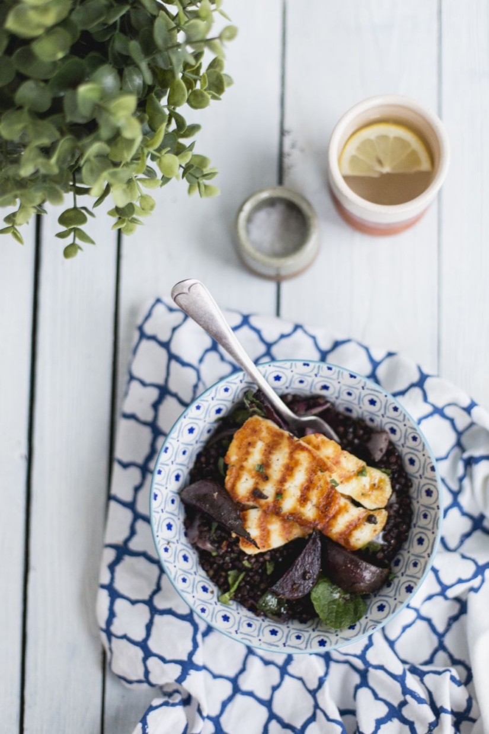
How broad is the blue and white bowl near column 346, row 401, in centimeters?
Probably around 17.4 cm.

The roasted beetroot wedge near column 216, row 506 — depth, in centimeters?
About 60.3 cm from the camera.

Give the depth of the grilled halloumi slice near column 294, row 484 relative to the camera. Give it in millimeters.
Approximately 602 mm.

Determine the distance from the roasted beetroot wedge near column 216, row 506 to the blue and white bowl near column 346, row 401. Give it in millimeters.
approx 105 mm

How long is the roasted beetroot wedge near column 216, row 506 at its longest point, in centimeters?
Somewhere around 5.4 cm.

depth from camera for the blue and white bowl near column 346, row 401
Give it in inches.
Roughly 25.1 in from the viewpoint.

